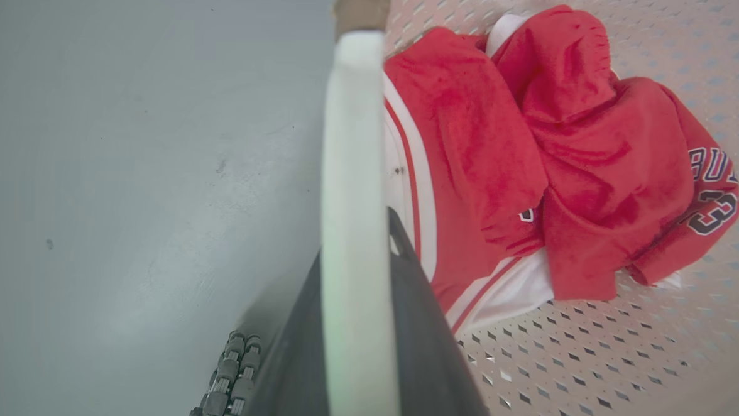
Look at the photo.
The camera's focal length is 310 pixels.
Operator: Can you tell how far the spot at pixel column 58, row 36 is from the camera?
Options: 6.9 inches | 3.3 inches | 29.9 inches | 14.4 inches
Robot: 14.4 inches
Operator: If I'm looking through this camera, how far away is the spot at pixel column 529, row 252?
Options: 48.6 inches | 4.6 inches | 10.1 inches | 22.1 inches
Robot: 10.1 inches
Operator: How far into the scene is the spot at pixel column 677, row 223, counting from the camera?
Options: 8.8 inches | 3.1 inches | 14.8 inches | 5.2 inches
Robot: 8.8 inches
